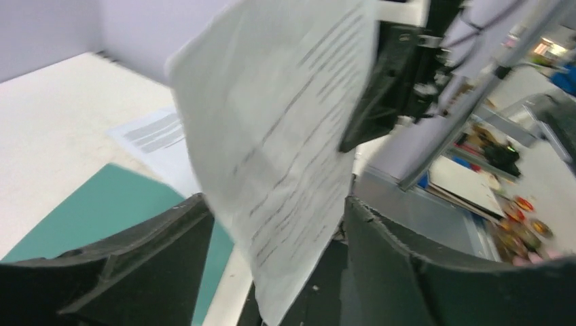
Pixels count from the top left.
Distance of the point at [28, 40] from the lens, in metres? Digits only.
0.699
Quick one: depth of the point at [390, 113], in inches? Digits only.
11.3
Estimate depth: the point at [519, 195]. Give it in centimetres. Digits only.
265.3
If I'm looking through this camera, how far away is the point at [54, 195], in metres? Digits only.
0.522
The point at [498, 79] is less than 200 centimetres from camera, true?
yes
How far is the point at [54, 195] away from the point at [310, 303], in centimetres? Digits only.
50.2
